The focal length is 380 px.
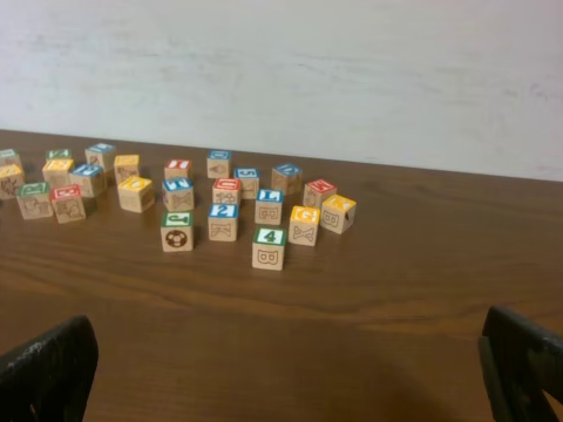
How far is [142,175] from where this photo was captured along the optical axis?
53.3 centimetres

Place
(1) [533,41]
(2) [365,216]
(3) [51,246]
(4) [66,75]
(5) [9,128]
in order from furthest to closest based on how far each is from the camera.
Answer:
1. (5) [9,128]
2. (4) [66,75]
3. (1) [533,41]
4. (2) [365,216]
5. (3) [51,246]

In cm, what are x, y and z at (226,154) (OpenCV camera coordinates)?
(-7.6, -8.0, 53.4)

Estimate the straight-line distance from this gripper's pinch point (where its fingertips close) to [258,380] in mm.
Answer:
199

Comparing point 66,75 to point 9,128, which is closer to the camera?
point 66,75

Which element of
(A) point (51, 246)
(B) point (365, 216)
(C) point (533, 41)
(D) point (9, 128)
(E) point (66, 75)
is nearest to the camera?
(A) point (51, 246)

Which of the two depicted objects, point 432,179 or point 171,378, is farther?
point 432,179

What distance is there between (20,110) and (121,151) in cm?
19.6

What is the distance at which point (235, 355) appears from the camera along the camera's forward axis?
290mm

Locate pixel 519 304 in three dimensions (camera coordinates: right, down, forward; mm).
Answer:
(226, 89, 360)

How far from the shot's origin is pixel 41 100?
612 millimetres

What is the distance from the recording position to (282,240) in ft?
1.210

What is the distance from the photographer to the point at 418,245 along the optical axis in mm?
433

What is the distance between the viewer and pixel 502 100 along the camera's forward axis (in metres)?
0.557

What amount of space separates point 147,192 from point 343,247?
236mm

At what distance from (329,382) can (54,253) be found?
11.44 inches

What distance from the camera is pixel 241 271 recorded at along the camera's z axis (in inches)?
14.70

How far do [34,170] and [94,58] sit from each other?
19.2 centimetres

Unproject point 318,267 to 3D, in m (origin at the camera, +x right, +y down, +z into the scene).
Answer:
(0.038, 0.058, 0.387)

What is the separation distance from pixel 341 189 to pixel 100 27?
42.2 centimetres

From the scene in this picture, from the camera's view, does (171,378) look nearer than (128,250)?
Yes

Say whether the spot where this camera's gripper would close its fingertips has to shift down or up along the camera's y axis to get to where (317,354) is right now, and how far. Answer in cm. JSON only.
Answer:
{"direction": "down", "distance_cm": 7.7}

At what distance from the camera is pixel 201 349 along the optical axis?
0.292 meters

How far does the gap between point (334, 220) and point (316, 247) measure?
43 millimetres

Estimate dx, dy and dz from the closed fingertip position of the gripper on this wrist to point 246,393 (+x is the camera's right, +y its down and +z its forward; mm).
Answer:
(-24, 92, 169)

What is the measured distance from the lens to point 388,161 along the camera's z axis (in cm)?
62.0

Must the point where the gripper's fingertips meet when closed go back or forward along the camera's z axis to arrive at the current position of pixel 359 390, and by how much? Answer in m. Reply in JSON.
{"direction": "forward", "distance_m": 0.176}
